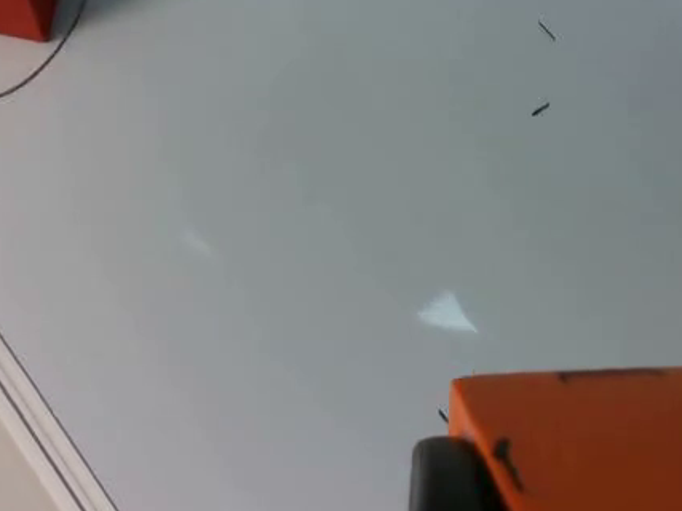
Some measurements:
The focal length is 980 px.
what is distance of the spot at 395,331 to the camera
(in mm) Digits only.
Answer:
417
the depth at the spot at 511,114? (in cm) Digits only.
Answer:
45.3
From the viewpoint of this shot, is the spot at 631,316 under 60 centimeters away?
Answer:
yep
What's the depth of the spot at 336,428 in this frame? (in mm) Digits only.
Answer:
403
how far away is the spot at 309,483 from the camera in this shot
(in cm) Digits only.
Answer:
39.6
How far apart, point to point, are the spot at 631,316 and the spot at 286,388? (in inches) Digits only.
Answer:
6.0
